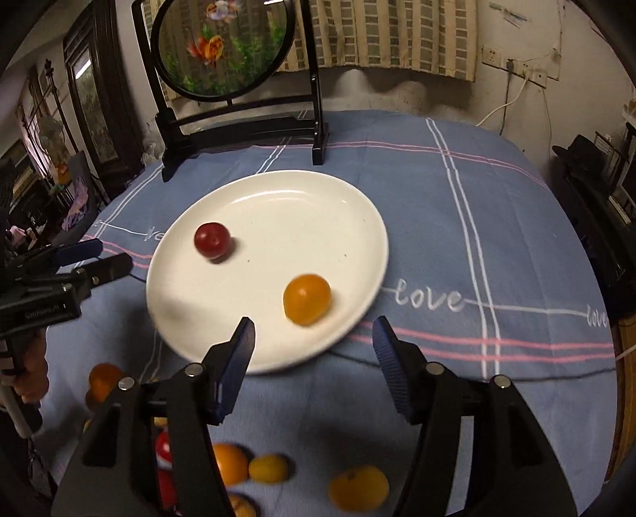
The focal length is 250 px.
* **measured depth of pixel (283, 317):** 209 millimetres
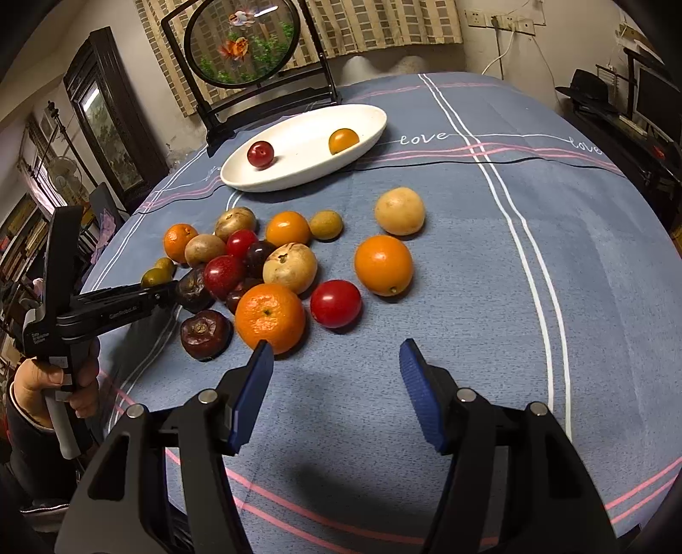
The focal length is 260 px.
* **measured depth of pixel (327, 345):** 161 millimetres
